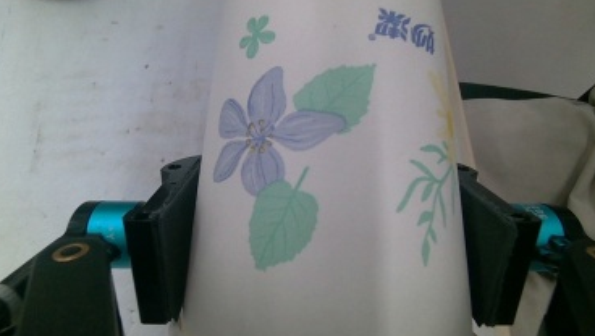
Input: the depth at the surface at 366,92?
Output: 7.2 cm.
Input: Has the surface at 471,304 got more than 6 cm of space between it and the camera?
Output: Yes.
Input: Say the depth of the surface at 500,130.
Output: 37.8 cm.
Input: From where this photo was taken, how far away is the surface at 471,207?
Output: 8.4 cm.
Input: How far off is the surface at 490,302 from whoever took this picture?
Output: 7.9 cm.
